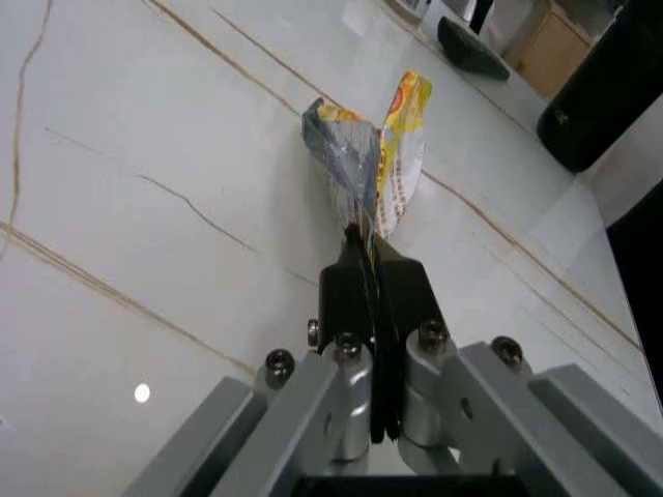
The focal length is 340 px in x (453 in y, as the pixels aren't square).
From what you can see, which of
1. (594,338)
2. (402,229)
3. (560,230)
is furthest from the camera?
(560,230)

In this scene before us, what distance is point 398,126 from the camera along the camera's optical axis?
0.139 m

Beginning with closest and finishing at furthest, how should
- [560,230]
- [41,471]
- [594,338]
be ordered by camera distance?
[41,471], [594,338], [560,230]

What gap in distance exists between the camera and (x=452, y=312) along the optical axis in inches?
6.61

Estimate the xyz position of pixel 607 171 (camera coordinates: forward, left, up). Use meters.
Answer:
(1.282, -1.074, 0.233)

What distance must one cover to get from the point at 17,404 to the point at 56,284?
0.085 ft

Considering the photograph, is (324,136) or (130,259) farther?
(324,136)

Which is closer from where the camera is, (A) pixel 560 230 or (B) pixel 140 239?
(B) pixel 140 239

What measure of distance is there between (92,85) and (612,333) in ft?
1.077

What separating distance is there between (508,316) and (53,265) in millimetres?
205

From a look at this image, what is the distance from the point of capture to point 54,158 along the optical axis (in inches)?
4.41

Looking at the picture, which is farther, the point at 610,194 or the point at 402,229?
the point at 610,194

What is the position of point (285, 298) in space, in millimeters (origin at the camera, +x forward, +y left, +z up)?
(127, 17, -13)

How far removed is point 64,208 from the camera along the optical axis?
106 mm

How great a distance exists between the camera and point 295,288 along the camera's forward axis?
5.19 inches

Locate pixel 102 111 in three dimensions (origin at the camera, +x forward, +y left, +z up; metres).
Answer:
(0.130, 0.089, 0.041)

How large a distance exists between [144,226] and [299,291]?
5.8cm

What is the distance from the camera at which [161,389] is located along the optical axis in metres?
0.094

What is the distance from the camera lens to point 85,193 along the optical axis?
0.364ft

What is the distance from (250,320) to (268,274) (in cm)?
1.7

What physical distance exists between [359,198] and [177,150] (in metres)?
0.077

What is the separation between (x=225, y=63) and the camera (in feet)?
0.594

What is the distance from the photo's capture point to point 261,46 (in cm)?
20.7
